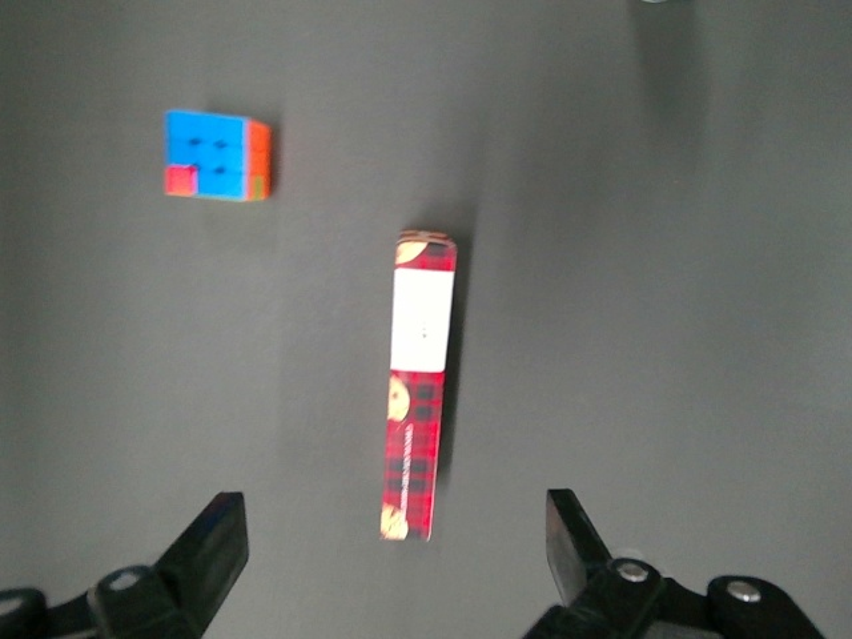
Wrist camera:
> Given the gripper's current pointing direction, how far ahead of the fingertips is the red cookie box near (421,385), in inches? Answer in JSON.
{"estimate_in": 8.5}
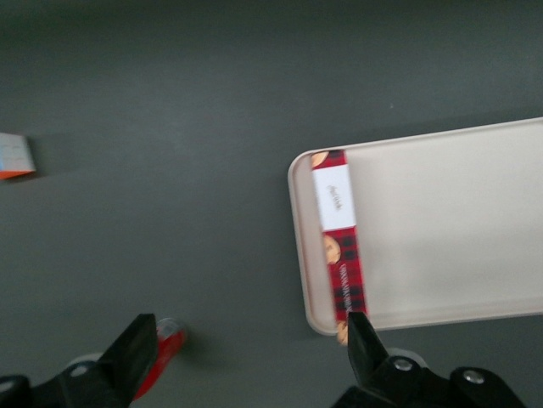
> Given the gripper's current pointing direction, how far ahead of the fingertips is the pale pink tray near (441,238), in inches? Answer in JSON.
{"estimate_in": 11.4}
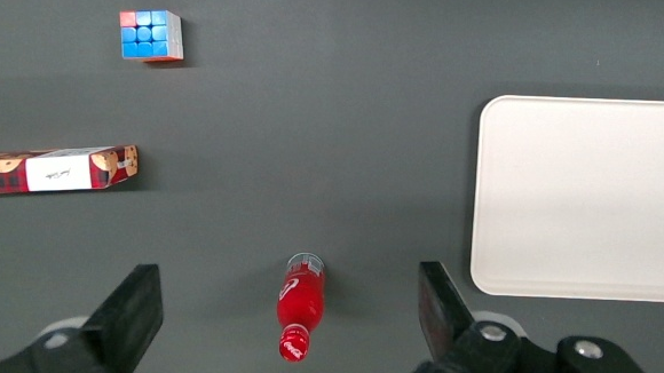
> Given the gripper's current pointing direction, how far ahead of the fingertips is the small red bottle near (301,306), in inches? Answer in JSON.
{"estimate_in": 10.3}
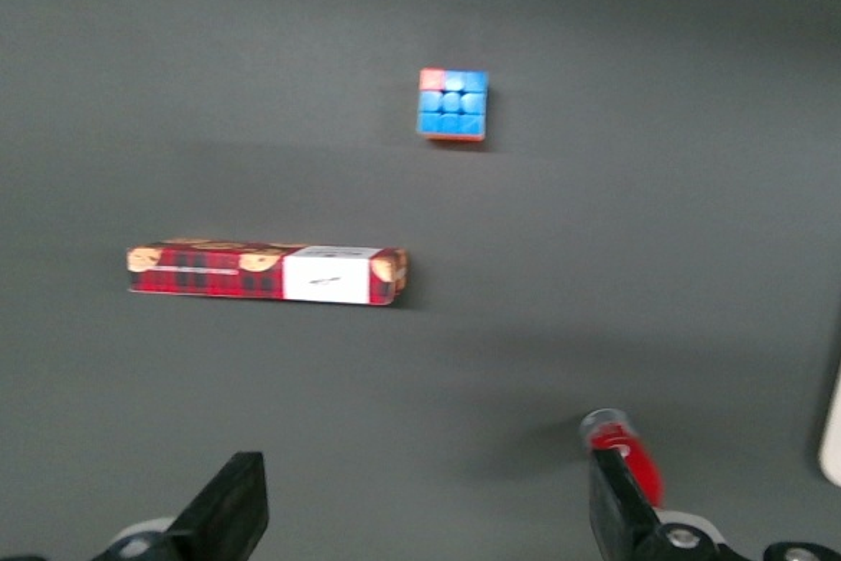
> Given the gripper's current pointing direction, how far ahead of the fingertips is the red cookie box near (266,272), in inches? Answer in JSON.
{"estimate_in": 12.8}
